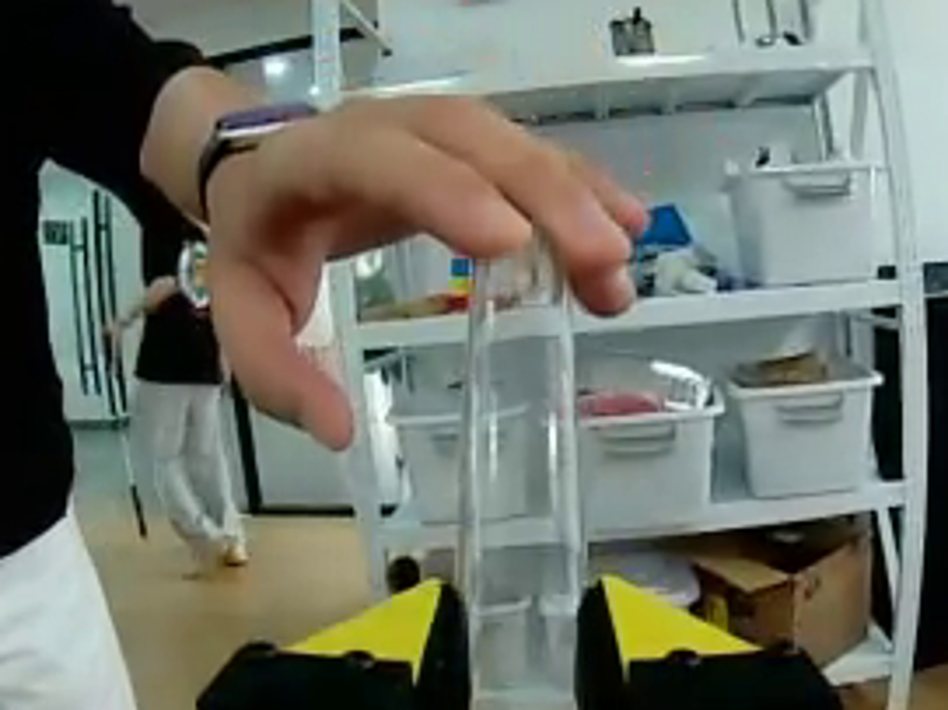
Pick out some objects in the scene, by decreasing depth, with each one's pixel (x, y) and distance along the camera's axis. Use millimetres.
1. white metal shelf: [778, 75]; 1435 mm
2. white metal shelf: [732, 508]; 1392 mm
3. white plastic storage bin: [792, 222]; 1355 mm
4. cardboard box: [809, 589]; 1349 mm
5. white plastic storage bin: [799, 438]; 1347 mm
6. white metal shelf: [865, 295]; 1334 mm
7. white plastic storage bin: [638, 470]; 1300 mm

